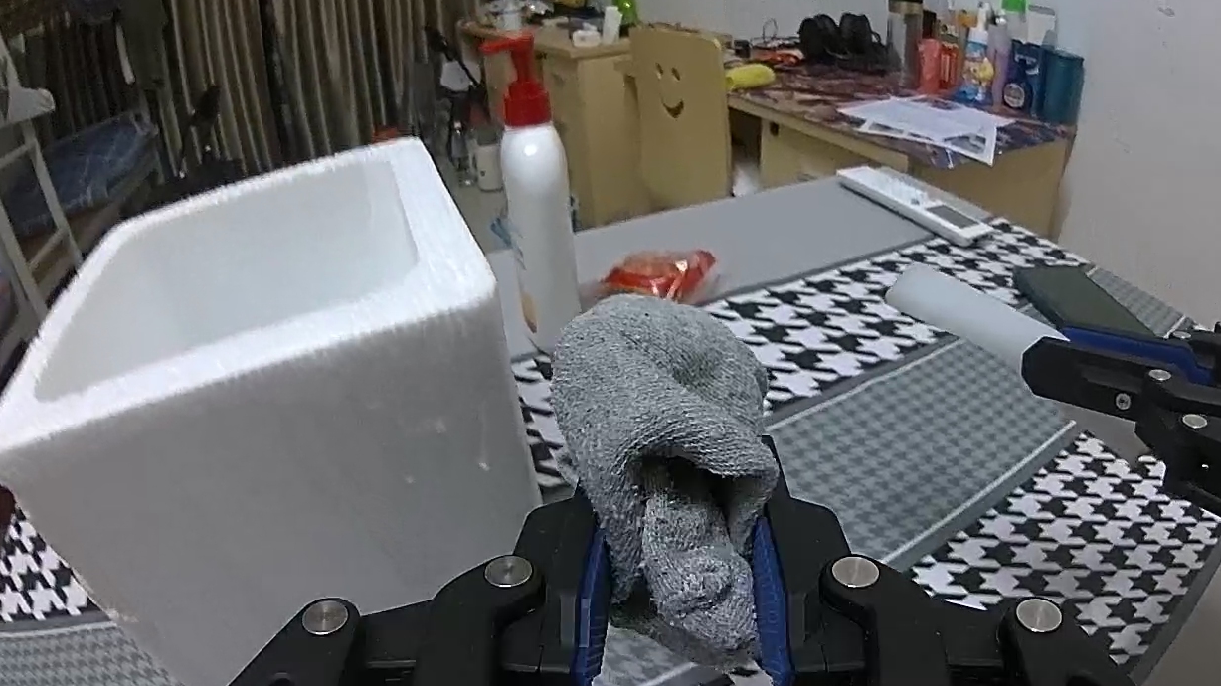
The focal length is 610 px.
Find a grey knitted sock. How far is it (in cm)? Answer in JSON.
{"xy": [663, 429], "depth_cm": 8.9}
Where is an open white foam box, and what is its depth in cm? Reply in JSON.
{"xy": [267, 359], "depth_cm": 12.1}
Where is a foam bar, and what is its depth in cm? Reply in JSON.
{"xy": [957, 305], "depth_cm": 19.2}
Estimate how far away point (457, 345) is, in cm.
14.5
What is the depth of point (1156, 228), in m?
0.924
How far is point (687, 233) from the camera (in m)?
0.554
